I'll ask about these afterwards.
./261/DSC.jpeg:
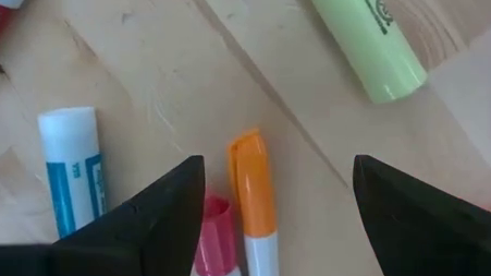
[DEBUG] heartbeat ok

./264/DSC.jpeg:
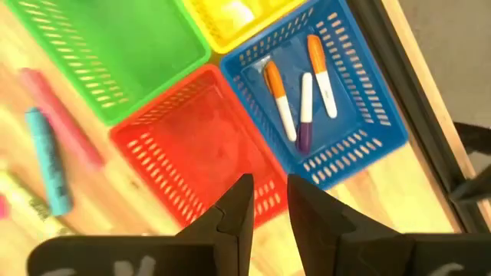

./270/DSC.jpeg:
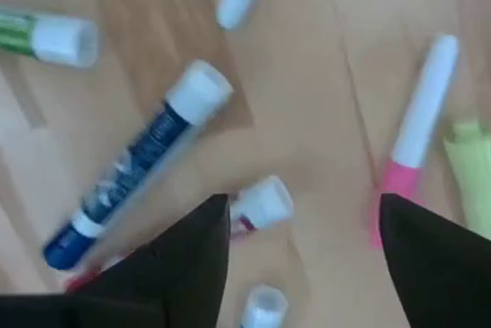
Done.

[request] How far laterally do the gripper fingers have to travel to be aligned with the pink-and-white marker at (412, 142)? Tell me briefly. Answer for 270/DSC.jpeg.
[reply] About 4.6 cm right.
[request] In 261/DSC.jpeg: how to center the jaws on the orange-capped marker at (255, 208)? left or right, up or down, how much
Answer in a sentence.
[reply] Jog 0.7 cm left and 2.0 cm down.
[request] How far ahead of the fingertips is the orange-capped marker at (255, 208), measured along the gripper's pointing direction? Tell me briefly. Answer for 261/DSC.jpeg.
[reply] 0.6 cm from the fingertips.
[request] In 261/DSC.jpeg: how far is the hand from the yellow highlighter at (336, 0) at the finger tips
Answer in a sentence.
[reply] I'd put it at 5.4 cm.
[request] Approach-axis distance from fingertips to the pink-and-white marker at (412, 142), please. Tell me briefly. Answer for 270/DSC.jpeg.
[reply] Something like 4.9 cm.
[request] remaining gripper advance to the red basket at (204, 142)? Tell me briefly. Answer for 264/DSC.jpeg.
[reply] About 16.3 cm, forward only.
